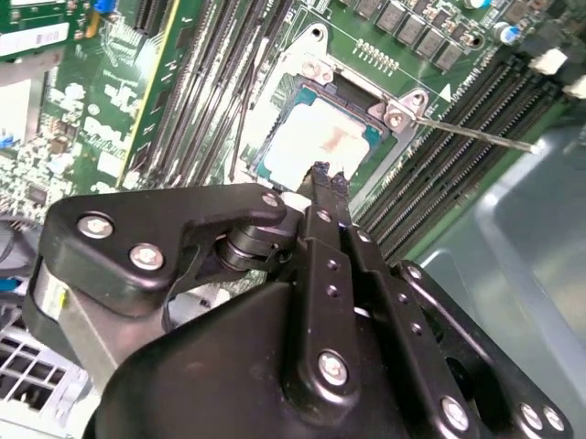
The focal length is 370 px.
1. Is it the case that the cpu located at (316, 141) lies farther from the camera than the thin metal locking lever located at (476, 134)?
yep
